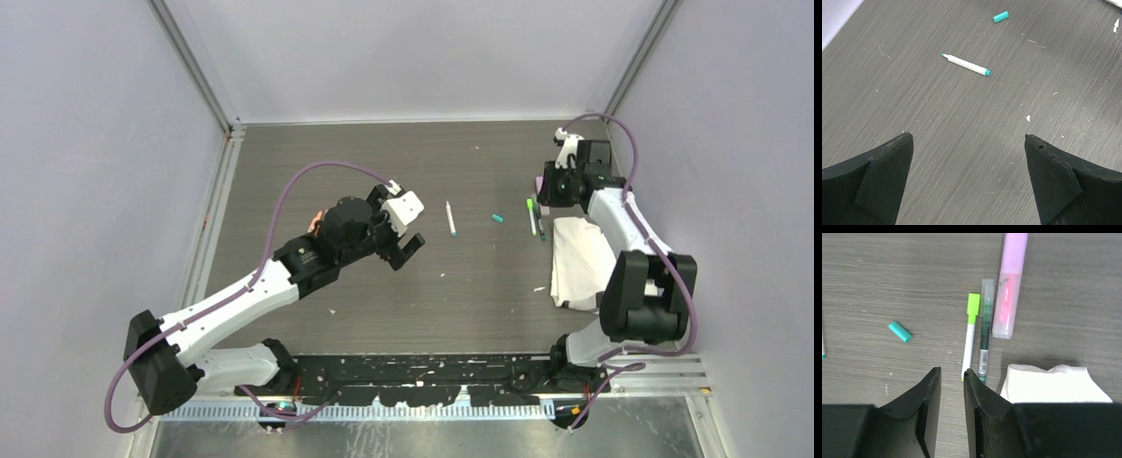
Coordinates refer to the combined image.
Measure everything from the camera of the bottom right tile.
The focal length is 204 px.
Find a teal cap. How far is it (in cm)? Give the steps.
Position in the image: (899, 332)
Edge pixels: (890, 323), (909, 339)
Span in pixels = √((909 − 890)² + (339 − 323)²) = 25 px
Physical span ≈ 3.1 cm
Depth = focal length × physical span / span in pixels = 204 × 3.1 / 25 = 25.3 cm
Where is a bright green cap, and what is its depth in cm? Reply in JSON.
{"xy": [973, 304], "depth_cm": 23.3}
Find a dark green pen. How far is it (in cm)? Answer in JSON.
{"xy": [984, 334], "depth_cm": 23.9}
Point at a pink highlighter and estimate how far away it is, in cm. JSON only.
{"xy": [1009, 289], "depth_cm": 22.0}
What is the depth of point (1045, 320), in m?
0.234
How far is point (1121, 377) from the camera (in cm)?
23.2
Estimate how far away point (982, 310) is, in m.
0.239
